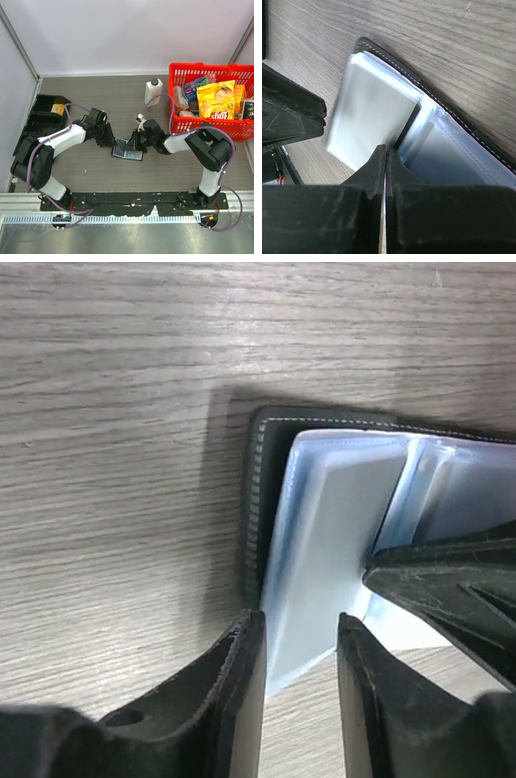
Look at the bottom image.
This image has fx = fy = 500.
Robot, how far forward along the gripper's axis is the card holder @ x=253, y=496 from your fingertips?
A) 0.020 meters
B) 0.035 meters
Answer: B
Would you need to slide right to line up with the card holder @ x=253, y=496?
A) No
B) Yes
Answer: A
